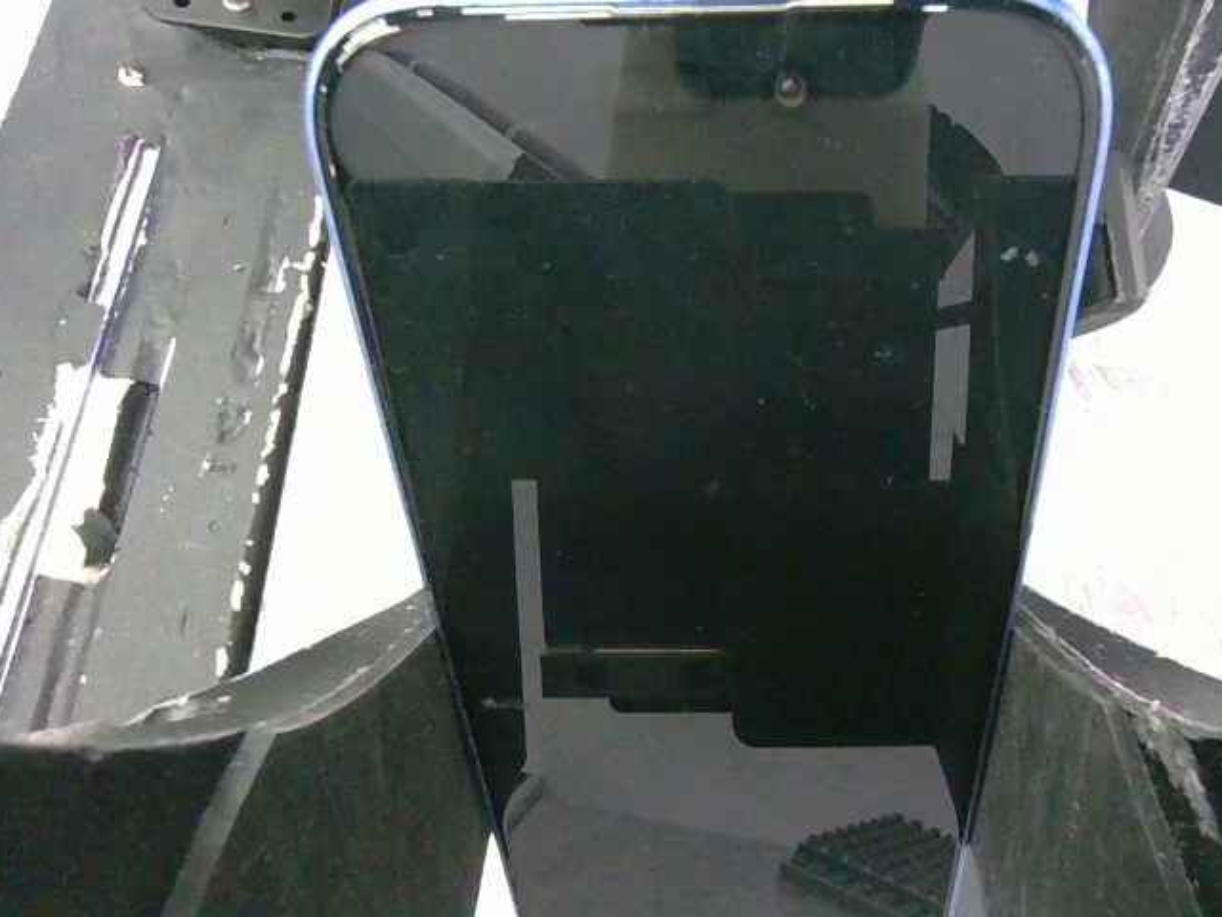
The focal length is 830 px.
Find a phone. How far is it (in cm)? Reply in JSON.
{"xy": [715, 220], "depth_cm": 7.5}
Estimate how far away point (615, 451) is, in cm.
8.6
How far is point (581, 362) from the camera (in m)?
0.081
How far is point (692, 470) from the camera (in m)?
0.087
